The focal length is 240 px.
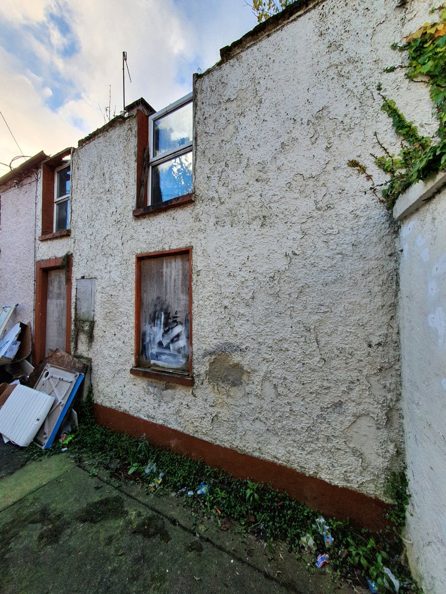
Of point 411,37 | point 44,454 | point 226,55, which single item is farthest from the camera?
point 44,454

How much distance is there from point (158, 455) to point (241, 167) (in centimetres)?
357

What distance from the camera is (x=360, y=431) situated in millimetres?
1952

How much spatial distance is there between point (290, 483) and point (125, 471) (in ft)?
6.40

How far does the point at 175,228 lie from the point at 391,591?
366 cm

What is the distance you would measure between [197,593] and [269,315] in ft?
6.96

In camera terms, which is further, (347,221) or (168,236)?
(168,236)

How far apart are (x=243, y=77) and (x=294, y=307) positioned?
260 centimetres

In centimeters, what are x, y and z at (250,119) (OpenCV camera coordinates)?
(29, -192, 255)

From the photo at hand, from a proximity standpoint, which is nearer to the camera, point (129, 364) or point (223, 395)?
point (223, 395)

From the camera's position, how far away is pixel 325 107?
7.13 feet

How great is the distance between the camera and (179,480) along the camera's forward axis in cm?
260

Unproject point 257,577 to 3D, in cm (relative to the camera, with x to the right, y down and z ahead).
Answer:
(26, 211, 177)

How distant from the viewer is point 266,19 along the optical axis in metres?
2.44

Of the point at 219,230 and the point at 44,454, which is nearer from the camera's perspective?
the point at 219,230

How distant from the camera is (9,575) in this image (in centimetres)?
176

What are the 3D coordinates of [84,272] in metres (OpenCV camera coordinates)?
(-2.29, -0.41, 3.91)

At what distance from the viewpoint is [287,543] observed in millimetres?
2016

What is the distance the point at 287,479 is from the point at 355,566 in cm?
68

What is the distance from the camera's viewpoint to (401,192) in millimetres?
1725

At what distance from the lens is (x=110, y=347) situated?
3537mm

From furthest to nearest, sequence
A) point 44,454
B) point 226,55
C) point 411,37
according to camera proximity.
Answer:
point 44,454
point 226,55
point 411,37

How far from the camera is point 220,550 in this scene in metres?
1.96
